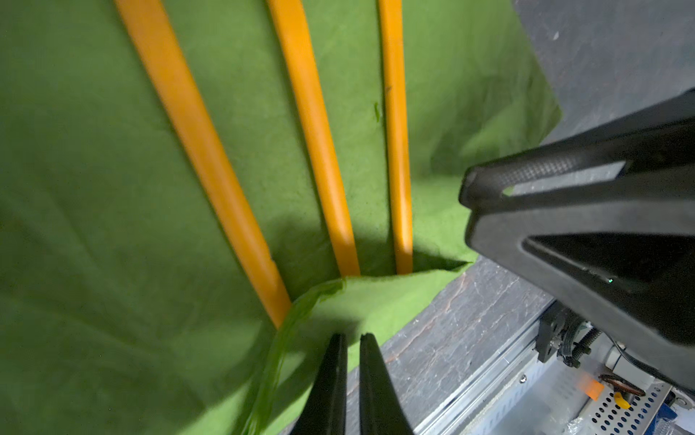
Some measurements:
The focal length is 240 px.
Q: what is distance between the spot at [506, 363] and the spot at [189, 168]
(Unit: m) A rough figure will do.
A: 0.29
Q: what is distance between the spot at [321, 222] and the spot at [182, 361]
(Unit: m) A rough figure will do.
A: 0.06
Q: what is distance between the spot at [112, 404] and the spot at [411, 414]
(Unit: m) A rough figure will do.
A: 0.17
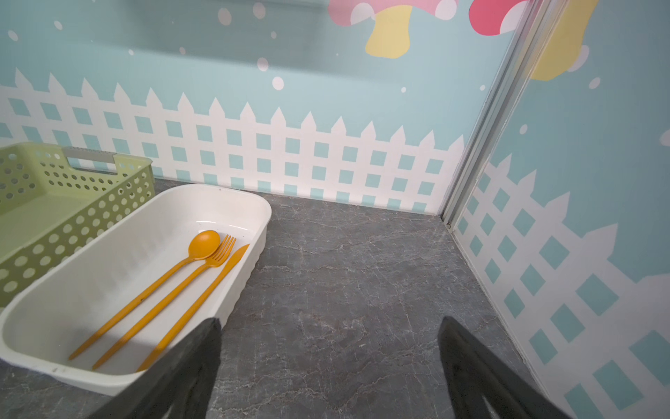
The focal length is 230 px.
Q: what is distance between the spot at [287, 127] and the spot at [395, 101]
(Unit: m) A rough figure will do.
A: 0.21
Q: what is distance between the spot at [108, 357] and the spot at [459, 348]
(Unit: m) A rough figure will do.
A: 0.30
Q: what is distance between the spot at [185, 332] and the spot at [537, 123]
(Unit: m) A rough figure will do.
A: 0.53
